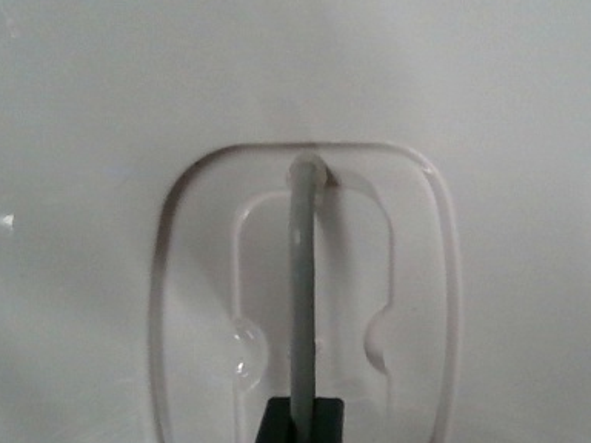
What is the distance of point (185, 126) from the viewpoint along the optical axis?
0.176 metres

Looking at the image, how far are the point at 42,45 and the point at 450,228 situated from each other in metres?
0.133

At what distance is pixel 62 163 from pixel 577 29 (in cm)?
16.8

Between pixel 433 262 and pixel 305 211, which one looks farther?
pixel 433 262

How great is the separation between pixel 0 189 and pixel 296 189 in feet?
0.273

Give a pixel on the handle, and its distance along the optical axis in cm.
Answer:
(302,299), 15.8 cm

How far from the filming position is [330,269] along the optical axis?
18.8cm

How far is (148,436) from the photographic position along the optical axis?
0.603 ft

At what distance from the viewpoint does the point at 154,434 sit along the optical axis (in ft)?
0.604

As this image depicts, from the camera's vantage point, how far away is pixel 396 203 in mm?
191

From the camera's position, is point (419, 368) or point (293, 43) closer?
point (293, 43)

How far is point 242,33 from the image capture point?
0.572 ft

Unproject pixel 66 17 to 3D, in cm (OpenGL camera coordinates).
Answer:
(-6.3, 5.6, -16.9)

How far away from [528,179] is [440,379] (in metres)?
0.074

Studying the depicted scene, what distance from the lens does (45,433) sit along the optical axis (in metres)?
0.181

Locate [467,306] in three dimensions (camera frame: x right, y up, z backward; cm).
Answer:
(5.8, -2.9, -19.7)

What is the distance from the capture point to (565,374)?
0.205 meters

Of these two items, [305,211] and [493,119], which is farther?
[493,119]
